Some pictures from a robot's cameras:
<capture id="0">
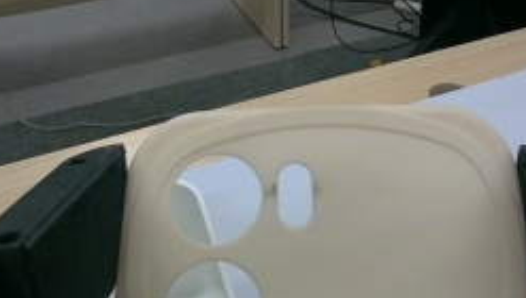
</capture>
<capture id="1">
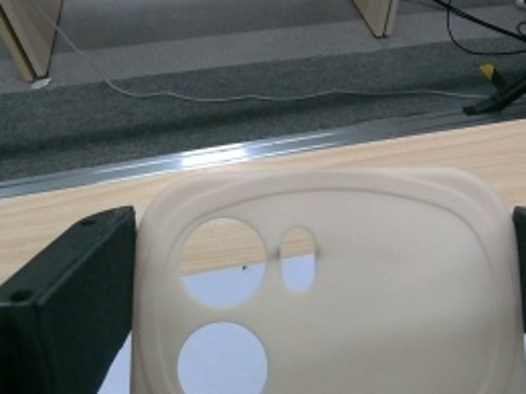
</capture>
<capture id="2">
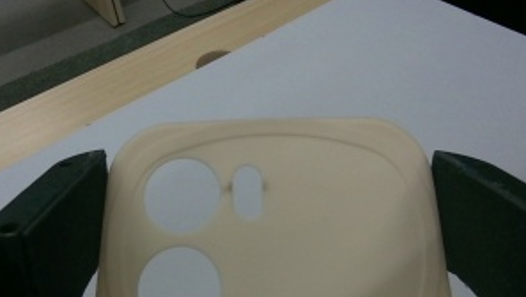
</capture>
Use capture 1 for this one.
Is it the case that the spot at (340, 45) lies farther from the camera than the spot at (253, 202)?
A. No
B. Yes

B. Yes

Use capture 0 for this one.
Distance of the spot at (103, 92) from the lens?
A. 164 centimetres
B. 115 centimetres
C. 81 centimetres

A. 164 centimetres

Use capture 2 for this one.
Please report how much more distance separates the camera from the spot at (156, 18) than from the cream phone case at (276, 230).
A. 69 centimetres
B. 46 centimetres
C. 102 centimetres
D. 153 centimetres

D. 153 centimetres

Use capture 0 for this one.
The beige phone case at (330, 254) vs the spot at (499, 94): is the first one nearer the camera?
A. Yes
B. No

A. Yes

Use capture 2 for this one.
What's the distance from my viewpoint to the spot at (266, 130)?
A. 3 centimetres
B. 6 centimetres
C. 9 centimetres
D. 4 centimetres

C. 9 centimetres

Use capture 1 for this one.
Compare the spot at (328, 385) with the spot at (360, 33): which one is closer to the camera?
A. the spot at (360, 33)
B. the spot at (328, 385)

B. the spot at (328, 385)

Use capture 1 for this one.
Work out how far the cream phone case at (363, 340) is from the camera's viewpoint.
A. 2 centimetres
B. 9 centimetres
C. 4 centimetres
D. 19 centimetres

B. 9 centimetres

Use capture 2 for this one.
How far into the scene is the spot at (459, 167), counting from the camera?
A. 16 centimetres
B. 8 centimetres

B. 8 centimetres

